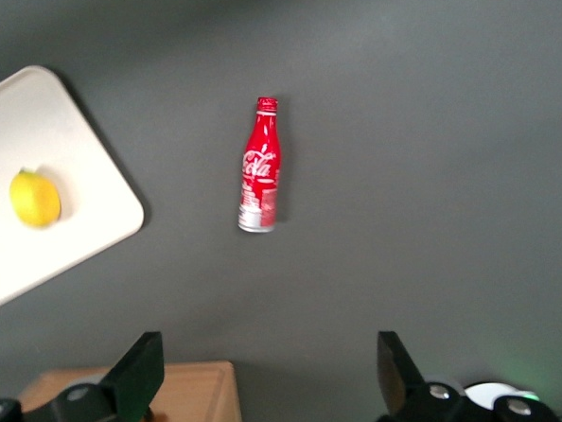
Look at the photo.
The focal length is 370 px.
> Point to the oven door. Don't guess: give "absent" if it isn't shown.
absent
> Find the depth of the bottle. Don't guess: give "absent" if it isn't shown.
48.5 centimetres
